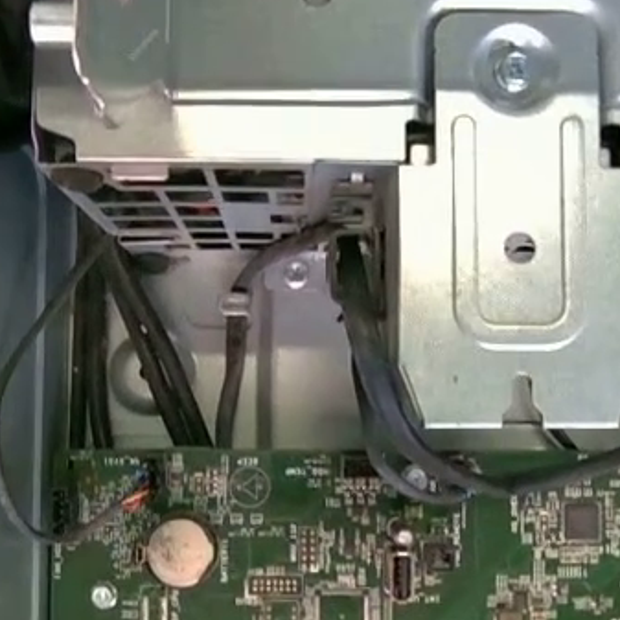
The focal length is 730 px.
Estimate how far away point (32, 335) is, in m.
0.194
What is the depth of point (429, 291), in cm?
14.4
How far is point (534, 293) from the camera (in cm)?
14.4
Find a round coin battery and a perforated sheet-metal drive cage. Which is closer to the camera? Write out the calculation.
Round coin battery: pixel (177, 551), depth ≈ 21.6 cm
Perforated sheet-metal drive cage: pixel (514, 276), depth ≈ 14.4 cm
Comparison: 14.4 < 21.6
Answer: perforated sheet-metal drive cage
